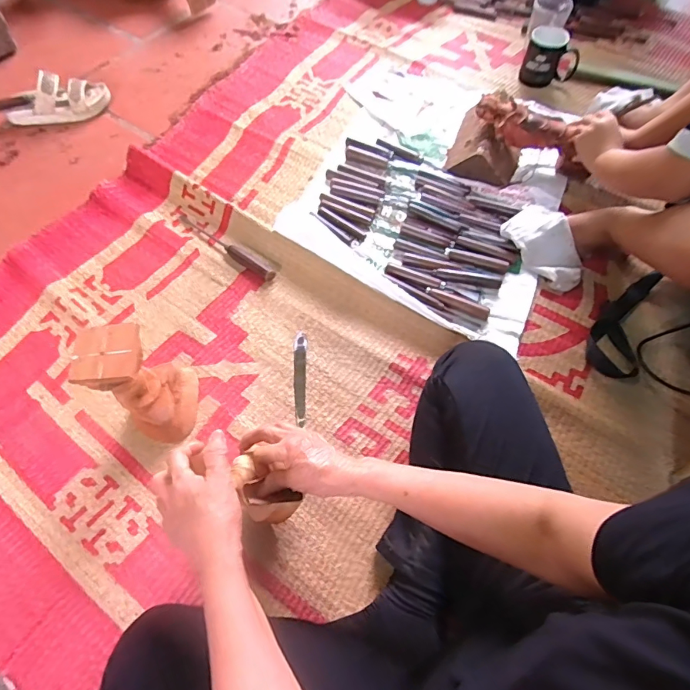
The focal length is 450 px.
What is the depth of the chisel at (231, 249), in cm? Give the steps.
Opposite edges: (179, 216), (275, 276)
Real size ≈ 21.3 cm
Size in pixels = √((275 − 179)² + (276 − 216)²) = 113 px
Depth = focal length × real size / size in pixels = 450 × 21.3 / 113 = 84.8 cm
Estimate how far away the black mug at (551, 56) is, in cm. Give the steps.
Opposite edges: (543, 25), (543, 87)
Real size ≈ 14.0 cm
Size in pixels = 87 − 25 = 62 px
Depth = focal length × real size / size in pixels = 450 × 14.0 / 62 = 101.6 cm
